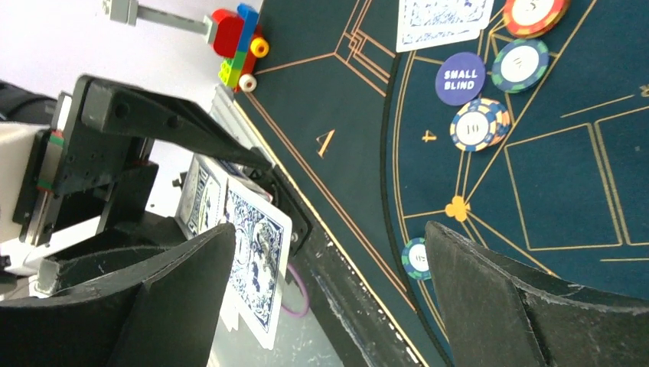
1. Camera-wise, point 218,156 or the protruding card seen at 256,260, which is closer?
the protruding card seen at 256,260
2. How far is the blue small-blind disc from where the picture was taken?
approx. 30 cm
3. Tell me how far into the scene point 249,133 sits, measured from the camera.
approx. 60 cm
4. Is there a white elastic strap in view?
no
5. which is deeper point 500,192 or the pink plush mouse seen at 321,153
not in frame
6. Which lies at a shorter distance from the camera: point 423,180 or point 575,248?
point 575,248
